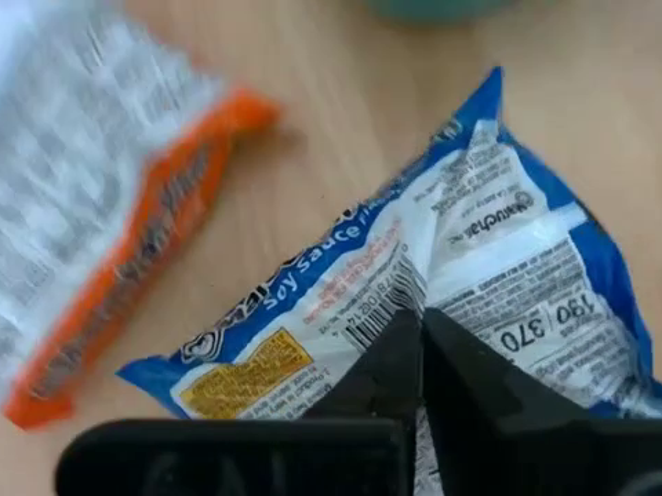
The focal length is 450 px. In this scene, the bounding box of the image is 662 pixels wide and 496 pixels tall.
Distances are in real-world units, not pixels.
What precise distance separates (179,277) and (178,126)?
0.178 feet

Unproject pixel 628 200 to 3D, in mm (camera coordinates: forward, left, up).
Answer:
(151, -108, 17)

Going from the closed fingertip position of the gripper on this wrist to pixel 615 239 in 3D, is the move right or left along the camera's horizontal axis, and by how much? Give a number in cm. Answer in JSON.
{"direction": "right", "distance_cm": 8.2}

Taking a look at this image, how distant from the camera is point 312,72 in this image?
0.16m

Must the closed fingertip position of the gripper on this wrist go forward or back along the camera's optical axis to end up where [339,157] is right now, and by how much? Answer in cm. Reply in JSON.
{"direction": "forward", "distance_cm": 5.1}

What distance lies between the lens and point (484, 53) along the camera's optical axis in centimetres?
16.0

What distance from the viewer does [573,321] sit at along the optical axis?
118mm

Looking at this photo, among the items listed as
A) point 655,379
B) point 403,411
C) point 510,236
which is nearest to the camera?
point 403,411

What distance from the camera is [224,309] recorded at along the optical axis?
157mm

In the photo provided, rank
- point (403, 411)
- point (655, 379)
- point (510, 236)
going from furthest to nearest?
point (655, 379), point (510, 236), point (403, 411)

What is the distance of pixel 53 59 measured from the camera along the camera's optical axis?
0.13 metres

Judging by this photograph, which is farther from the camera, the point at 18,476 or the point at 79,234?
the point at 18,476

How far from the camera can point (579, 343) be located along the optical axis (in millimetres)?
119

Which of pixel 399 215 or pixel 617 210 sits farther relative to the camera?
pixel 617 210

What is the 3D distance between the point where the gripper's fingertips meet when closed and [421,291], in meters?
0.01

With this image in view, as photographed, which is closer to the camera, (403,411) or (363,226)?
(403,411)

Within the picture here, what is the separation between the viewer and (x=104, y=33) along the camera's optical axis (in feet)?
0.43

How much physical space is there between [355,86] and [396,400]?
0.420 ft

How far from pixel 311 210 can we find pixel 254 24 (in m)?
0.07

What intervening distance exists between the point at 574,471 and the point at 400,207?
9.0 centimetres

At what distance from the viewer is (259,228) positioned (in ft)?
0.52

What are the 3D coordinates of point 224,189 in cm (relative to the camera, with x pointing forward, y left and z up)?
(16.1, 3.7, 2.1)

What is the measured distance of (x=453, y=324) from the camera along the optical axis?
0.09m

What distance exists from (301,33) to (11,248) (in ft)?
0.38

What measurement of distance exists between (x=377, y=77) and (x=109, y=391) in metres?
0.14

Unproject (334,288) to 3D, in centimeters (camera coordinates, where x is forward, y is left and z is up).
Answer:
(12.2, -0.1, -1.1)

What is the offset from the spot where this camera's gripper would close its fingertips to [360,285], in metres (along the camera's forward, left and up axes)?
(0.013, 0.012, 0.009)
